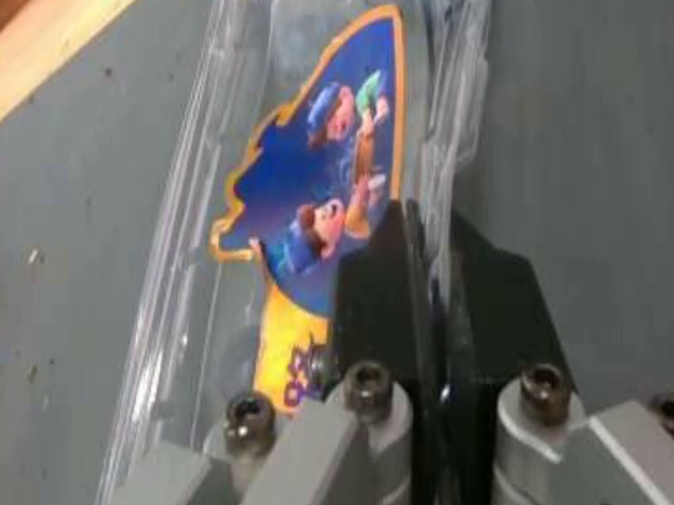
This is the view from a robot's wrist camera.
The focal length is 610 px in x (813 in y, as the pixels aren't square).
Work out how far the surface at 11,163 is from the camera's viewpoint. Answer: 406 millimeters
depth of the surface at 639,236 Answer: 124 millimeters
So how far away from us is the surface at 660,245 in this picture? Answer: 120 millimeters
Does the camera see the surface at 598,80 at a greater distance than the surface at 556,419? Return a boolean. Answer: True
checking depth order, the surface at 26,24 or the surface at 184,67 nearer the camera? Answer: The surface at 184,67
Can you measure the surface at 639,236 to the surface at 26,24? Answer: 577 millimeters
